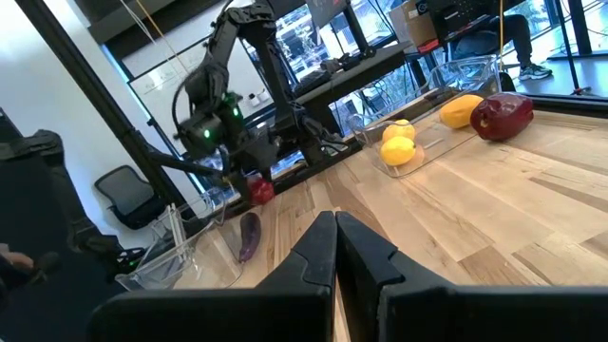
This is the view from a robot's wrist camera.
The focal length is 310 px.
> From where the camera stands, is the purple eggplant at pixel (248,236) or the spot at (317,256) closer?
The spot at (317,256).
> Which is the far one, the spot at (15,100) or the spot at (515,255)?
The spot at (15,100).
> Compare the spot at (449,53) with the spot at (415,175): which one is closer to the camera?
The spot at (415,175).
> Tell me the distance from the viewpoint to the spot at (387,208). [cm] Roughly is fine. Don't use digits.
Forty-seven centimetres.
> Tell me how far it is between the purple eggplant at pixel (248,236) and the spot at (515,255). [cm] Roughly is fine. Don't use digits.
Forty-four centimetres.
> depth from camera for the spot at (274,217)
[cm] Roughly is fine. Don't use digits.
Sixty-six centimetres.
> How far is the spot at (387,208) located from the spot at (449,53), in cm? Roughly is fine. Don't use digits.
Two hundred twenty-three centimetres.
